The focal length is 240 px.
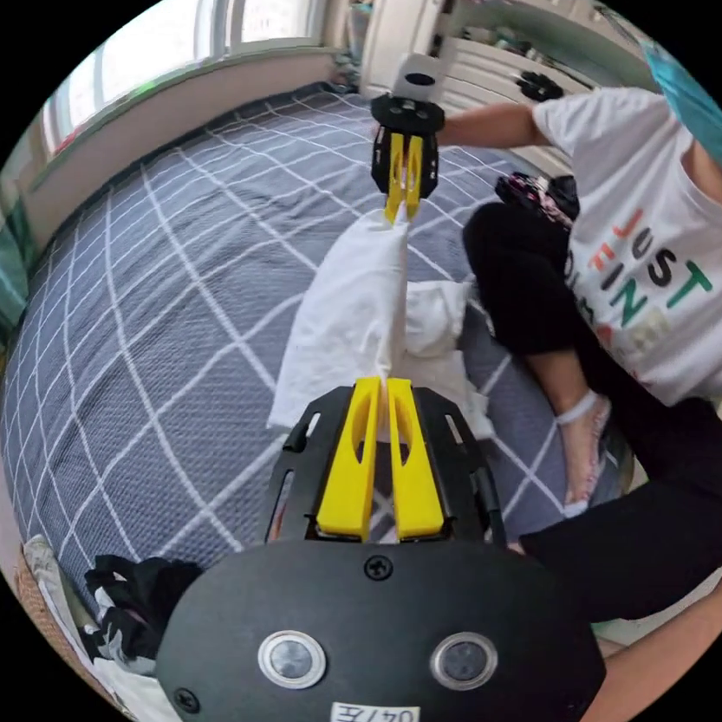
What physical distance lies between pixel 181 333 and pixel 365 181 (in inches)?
24.31

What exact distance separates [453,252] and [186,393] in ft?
2.013

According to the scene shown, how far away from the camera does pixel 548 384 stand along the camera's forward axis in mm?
395

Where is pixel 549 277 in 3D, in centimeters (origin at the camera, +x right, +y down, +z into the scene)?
(32.5, -15.4, 33.4)

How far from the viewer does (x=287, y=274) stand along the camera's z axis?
44.7 centimetres

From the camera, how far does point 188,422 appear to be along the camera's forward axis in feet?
1.056

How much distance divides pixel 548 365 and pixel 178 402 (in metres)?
0.668

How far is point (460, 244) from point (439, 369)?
0.368 meters

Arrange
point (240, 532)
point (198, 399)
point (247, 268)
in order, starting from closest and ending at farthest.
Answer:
point (240, 532), point (198, 399), point (247, 268)

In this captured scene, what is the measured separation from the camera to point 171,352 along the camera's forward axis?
0.364 m

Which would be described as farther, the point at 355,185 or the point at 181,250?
the point at 355,185

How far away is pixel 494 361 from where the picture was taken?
419 mm

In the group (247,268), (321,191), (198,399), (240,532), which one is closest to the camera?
(240,532)

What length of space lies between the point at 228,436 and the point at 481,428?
0.382 m

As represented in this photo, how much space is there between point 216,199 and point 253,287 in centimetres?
40.0

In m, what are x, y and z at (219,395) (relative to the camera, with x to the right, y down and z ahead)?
(-0.221, 0.050, 0.343)

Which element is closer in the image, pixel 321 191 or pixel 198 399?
pixel 198 399

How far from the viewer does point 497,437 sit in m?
0.361

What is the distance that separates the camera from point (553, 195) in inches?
21.67

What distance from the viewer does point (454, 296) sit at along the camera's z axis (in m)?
0.430

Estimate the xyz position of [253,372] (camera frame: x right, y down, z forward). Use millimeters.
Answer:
(-168, 15, 362)

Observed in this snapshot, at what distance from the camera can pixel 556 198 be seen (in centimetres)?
54.3
